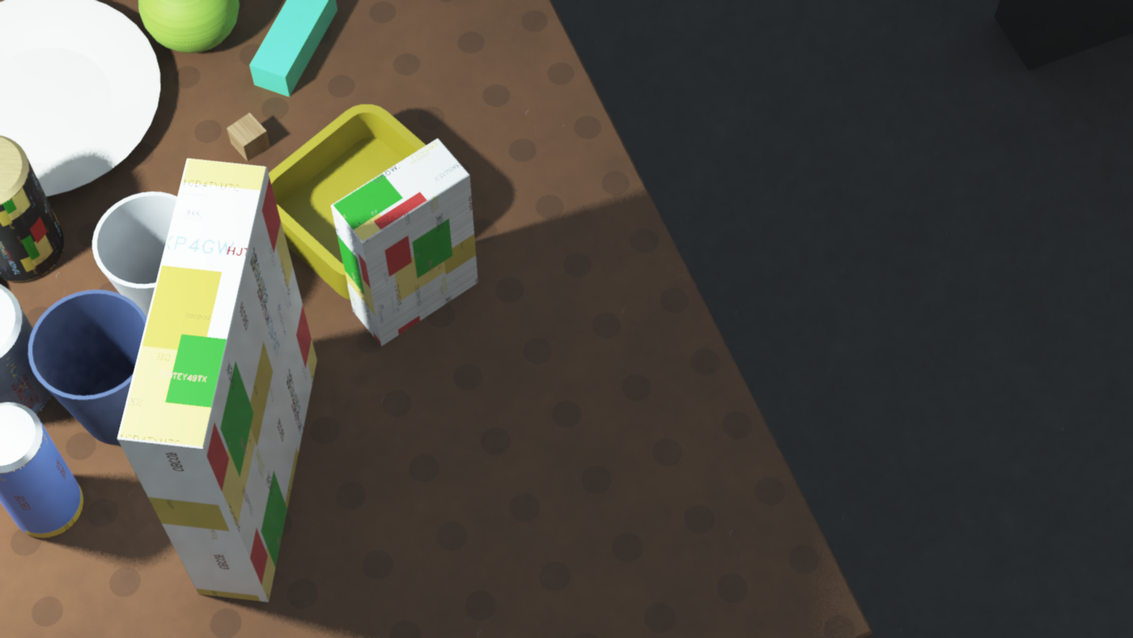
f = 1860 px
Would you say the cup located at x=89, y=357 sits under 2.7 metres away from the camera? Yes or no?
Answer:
Yes
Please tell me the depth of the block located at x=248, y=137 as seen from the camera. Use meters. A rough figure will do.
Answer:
1.5
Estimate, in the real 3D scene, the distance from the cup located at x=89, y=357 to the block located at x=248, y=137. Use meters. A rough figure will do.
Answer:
0.2
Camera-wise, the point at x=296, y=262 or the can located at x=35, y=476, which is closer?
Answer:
can located at x=35, y=476
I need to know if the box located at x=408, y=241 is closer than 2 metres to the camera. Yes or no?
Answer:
Yes
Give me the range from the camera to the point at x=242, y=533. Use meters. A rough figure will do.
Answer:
1.2
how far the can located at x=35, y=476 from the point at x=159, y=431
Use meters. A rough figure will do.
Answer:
0.2
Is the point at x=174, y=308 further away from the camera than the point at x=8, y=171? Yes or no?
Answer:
No
